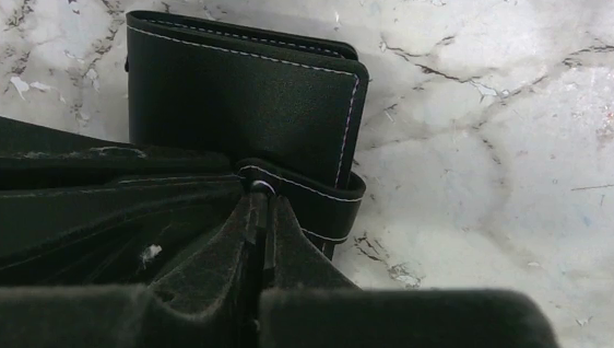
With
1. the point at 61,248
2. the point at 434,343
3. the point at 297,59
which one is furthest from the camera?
the point at 297,59

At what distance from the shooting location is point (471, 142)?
148mm

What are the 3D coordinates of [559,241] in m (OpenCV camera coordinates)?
(0.081, 0.021, 0.157)

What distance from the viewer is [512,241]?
16.1cm

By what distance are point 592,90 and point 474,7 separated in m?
0.04

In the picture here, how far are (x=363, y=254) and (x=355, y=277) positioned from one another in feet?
0.04

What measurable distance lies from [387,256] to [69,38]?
139mm

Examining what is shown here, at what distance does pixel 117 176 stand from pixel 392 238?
9.6cm

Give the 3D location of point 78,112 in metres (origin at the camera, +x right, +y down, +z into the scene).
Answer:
(-0.088, -0.024, 0.177)

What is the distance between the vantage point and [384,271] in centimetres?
17.9

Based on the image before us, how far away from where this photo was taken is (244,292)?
3.00 inches

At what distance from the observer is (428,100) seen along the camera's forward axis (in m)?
0.14

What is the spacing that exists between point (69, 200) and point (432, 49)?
4.10 inches

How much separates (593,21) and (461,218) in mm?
70

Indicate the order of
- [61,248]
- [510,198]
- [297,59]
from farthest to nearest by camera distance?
1. [510,198]
2. [297,59]
3. [61,248]

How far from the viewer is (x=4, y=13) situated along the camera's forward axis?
0.16 metres

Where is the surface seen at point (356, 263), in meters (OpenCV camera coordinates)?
(0.018, 0.033, 0.180)

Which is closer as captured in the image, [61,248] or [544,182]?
[61,248]

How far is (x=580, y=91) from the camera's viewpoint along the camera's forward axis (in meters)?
0.13

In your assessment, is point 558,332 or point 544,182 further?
point 558,332

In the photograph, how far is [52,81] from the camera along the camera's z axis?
0.17m

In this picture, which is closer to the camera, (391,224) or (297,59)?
(297,59)

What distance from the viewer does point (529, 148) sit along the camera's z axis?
0.14m
